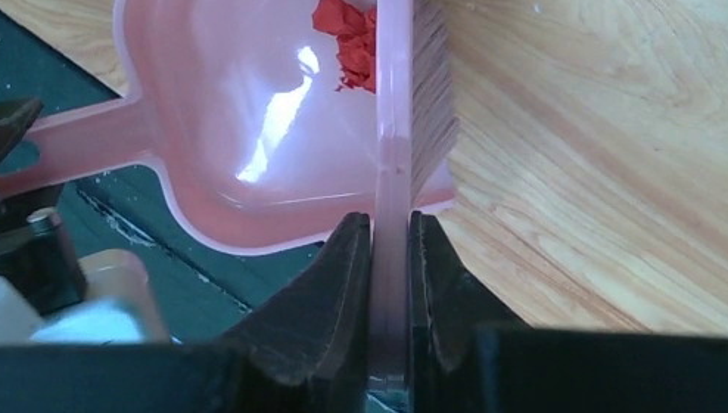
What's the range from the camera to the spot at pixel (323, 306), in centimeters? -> 9.1cm.
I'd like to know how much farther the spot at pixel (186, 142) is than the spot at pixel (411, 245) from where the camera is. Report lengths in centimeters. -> 15.6cm.
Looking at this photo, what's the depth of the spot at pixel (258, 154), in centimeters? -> 28.7cm.
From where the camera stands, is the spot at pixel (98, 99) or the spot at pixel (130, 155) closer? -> The spot at pixel (130, 155).
